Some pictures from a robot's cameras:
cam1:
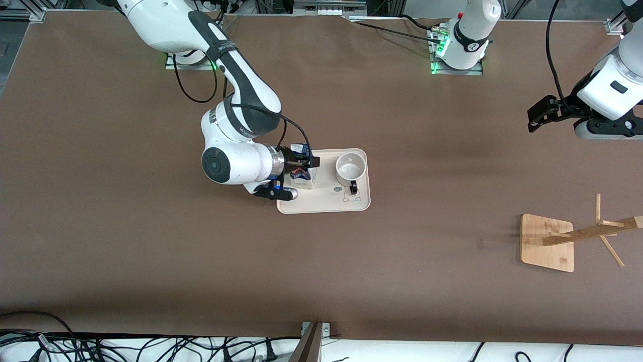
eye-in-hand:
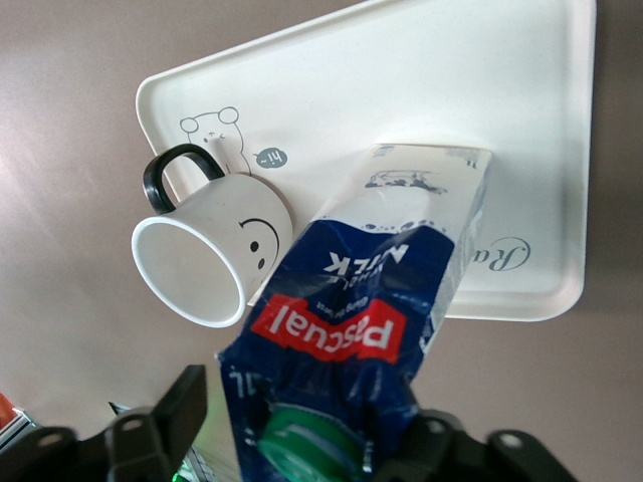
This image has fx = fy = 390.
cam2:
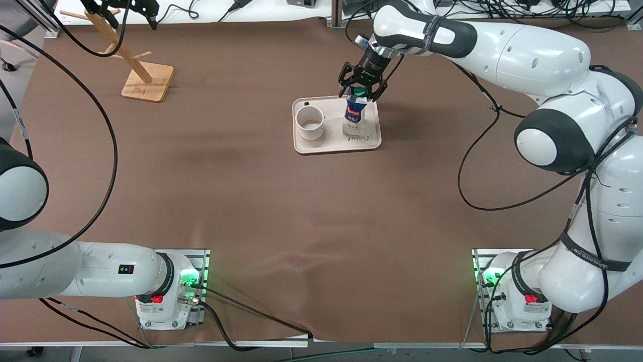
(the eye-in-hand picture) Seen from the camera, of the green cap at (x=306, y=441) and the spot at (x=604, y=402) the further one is the spot at (x=604, y=402).
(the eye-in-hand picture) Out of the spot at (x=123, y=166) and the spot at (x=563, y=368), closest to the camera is the spot at (x=563, y=368).
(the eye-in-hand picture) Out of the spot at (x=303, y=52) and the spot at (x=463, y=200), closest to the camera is the spot at (x=463, y=200).
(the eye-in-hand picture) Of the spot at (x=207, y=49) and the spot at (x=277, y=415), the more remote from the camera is the spot at (x=207, y=49).
